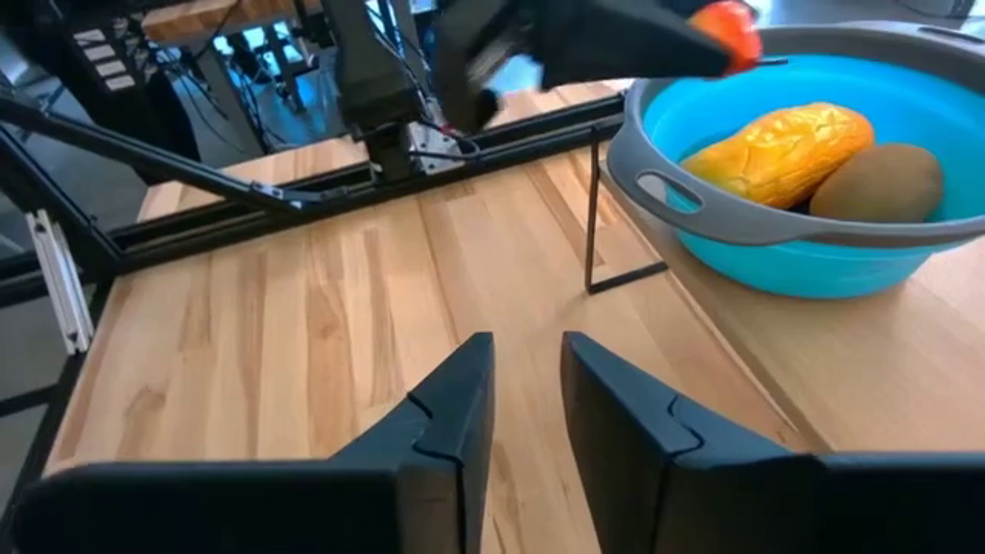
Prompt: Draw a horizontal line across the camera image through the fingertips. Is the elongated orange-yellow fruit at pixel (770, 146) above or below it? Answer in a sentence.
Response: In the camera image, the elongated orange-yellow fruit at pixel (770, 146) is above the fingertips.

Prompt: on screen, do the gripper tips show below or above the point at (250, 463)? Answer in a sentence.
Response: The gripper tips appear above the point at (250, 463) in the picture.

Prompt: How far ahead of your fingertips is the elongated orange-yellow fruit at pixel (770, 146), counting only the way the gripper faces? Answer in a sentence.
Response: Moving straight along its axis, the tool tip reaches the level of the elongated orange-yellow fruit at pixel (770, 146) after 7.7 inches.

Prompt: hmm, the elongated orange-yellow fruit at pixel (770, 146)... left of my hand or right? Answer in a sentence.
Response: The lateral correction needed for the elongated orange-yellow fruit at pixel (770, 146) is to the right.

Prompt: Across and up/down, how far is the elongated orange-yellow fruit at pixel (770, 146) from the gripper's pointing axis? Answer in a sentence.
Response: Aligning the claw with the elongated orange-yellow fruit at pixel (770, 146) in the gripper's own frame takes 5.9 inches right and 0.9 inches up.

